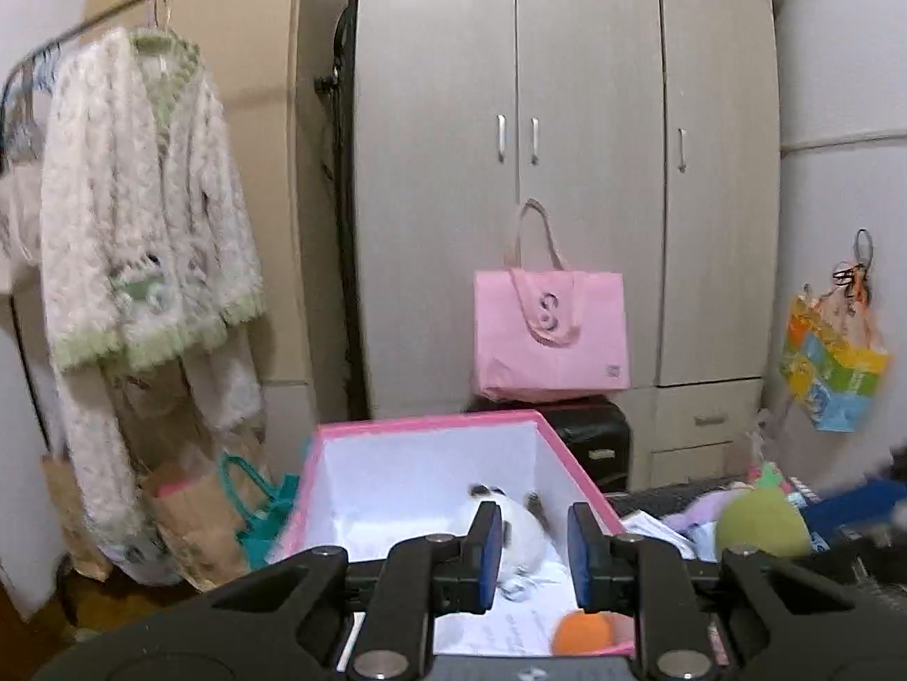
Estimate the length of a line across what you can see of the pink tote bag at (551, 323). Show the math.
Physical size ≈ 38.0 cm
Edges: (551, 229), (552, 400)
Size in pixels = √((552 - 551)² + (400 - 229)²) = 171 px
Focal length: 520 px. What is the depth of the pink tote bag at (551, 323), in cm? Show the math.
Distance = focal length × physical size / size in pixels = 520 × 38.0 / 171 = 115.6 cm
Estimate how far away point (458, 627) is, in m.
0.358
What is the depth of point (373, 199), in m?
1.010
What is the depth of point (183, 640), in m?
0.056
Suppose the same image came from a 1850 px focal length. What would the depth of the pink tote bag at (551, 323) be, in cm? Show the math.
Distance = focal length × physical size / size in pixels = 1850 × 38.0 / 171 = 411.1 cm
